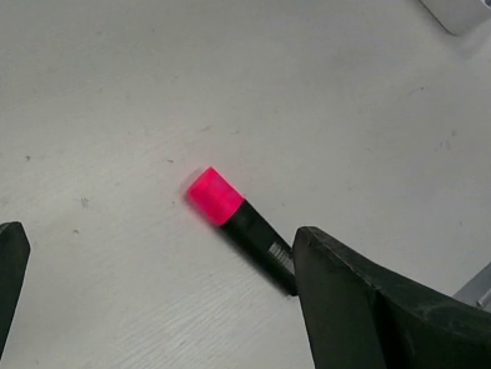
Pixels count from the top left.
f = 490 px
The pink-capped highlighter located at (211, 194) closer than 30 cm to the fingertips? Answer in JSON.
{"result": true}

